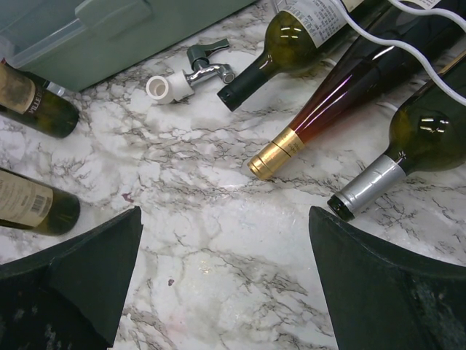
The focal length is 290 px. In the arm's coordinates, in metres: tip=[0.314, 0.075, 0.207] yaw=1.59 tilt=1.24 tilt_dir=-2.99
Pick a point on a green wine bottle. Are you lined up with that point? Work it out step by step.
Green wine bottle: at (36, 207)
Where the gripper would land if it went straight down: (294, 249)
Offset right in the picture ~ -0.340 m
Offset up in the picture ~ 0.067 m
Picture right, in the arm's axes = (cos(yaw), sin(yaw)) = (cos(1.59), sin(1.59)) = (-0.019, 1.000)
Picture up, in the arm's axes = (-sin(yaw), cos(yaw)) = (-1.000, -0.019)
Move = offset right * picture right + offset up * picture up = -0.340 * (-0.019, 1.000) + 0.067 * (-1.000, -0.019) = (-0.061, -0.341) m
Target = tip + move = (0.314, 0.075) + (-0.061, -0.341) = (0.253, -0.266) m
Distance to move = sqrt((-0.061)**2 + (-0.341)**2) = 0.346 m
Lined up (within 0.02 m)? 0.346 >= 0.02, so no
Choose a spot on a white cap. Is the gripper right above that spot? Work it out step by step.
White cap: at (164, 90)
Where the gripper would land if it went straight down: (294, 249)
Offset right in the picture ~ -0.159 m
Offset up in the picture ~ 0.224 m
Picture right, in the arm's axes = (cos(yaw), sin(yaw)) = (cos(1.59), sin(1.59)) = (-0.019, 1.000)
Picture up, in the arm's axes = (-sin(yaw), cos(yaw)) = (-1.000, -0.019)
Move = offset right * picture right + offset up * picture up = -0.159 * (-0.019, 1.000) + 0.224 * (-1.000, -0.019) = (-0.221, -0.163) m
Target = tip + move = (0.314, 0.075) + (-0.221, -0.163) = (0.093, -0.088) m
Distance to move = sqrt((-0.221)**2 + (-0.163)**2) = 0.275 m
Lined up (within 0.02 m)? 0.275 >= 0.02, so no
